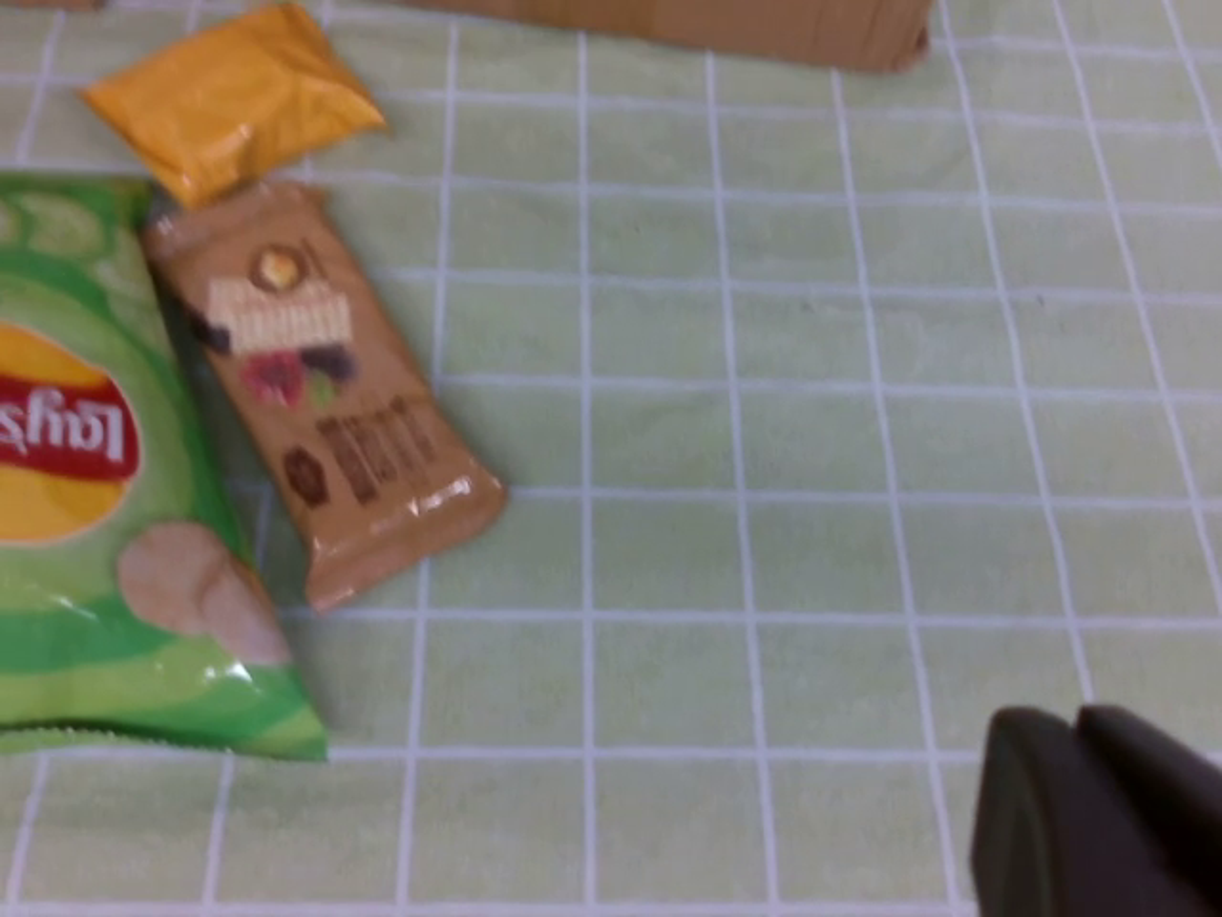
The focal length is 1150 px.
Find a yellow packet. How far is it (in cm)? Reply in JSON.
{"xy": [231, 98], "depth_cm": 38.3}
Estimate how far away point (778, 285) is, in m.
0.396
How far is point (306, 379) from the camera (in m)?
0.344
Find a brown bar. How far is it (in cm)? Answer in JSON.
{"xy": [316, 392], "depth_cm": 34.2}
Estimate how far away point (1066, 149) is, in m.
0.437
